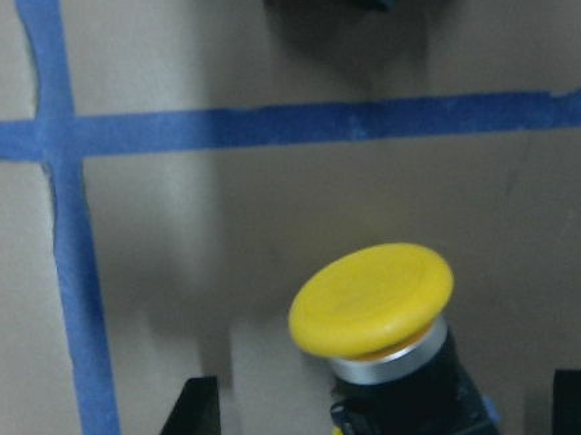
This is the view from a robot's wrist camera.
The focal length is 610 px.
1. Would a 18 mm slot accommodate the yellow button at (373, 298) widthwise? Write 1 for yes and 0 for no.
0
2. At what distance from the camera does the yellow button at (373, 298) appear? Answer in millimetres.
about 135 mm
